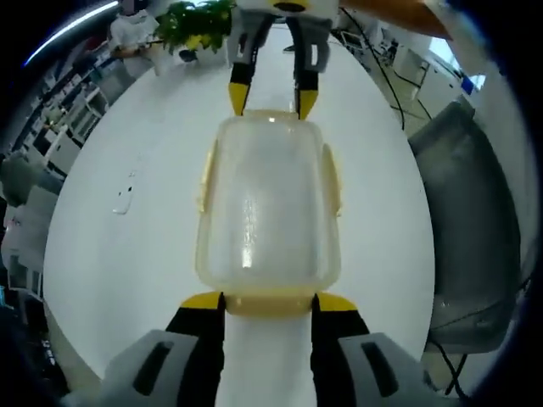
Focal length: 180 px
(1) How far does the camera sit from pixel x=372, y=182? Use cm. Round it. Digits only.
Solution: 26
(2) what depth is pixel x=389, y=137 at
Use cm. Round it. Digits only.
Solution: 30
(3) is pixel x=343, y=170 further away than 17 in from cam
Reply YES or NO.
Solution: NO
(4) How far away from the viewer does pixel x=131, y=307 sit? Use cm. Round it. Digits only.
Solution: 21
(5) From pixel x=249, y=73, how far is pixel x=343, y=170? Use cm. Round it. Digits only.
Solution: 21
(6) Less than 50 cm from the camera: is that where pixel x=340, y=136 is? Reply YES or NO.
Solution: YES
